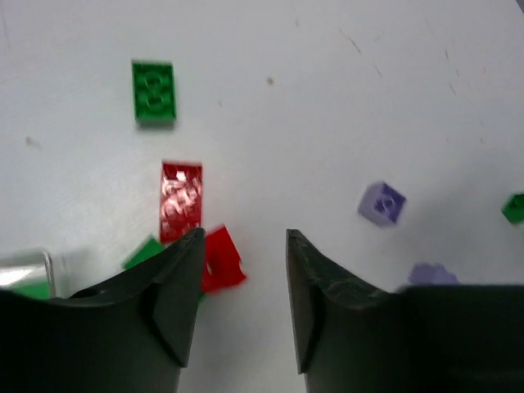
Prompt: From the camera's viewpoint, on which side of the small green lego at (513, 208) is the red lego at (181, 187) located: left or right? Answer in JSON.
Response: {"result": "left"}

Prompt: If the arm was aimed at the red lego at (181, 187) but stopped at the small green lego at (513, 208), on which side of its target did it miss, right or left? Answer in JSON.
Response: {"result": "right"}

